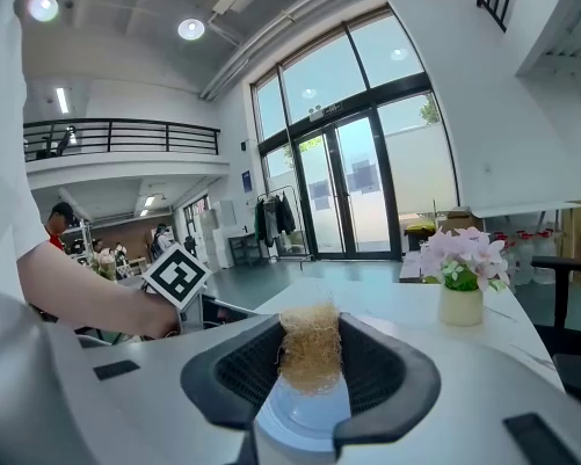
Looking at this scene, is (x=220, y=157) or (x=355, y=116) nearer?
(x=355, y=116)

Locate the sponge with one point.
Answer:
(311, 346)

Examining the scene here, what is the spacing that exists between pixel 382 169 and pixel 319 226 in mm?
1484

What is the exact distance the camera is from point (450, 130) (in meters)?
1.39

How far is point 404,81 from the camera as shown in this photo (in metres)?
1.71

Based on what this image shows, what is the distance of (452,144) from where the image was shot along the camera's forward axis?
1.45m

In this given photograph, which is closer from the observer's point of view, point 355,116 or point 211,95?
point 355,116

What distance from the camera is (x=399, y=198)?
7.263 ft

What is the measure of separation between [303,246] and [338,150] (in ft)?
6.40

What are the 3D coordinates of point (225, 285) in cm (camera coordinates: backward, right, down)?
(-294.7, -114.2, 92.9)

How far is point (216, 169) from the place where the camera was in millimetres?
4072

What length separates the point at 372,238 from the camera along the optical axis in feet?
8.52

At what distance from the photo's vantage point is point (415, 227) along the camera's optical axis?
1.87 metres

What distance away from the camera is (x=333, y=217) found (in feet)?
9.77

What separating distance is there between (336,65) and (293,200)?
2654 millimetres

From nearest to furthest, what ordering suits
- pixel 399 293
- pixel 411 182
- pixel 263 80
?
pixel 399 293, pixel 411 182, pixel 263 80

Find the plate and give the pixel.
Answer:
[304,411]

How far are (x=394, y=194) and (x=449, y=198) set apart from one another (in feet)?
2.53

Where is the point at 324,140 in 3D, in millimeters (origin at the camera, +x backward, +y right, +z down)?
(-2773, 561, -1597)
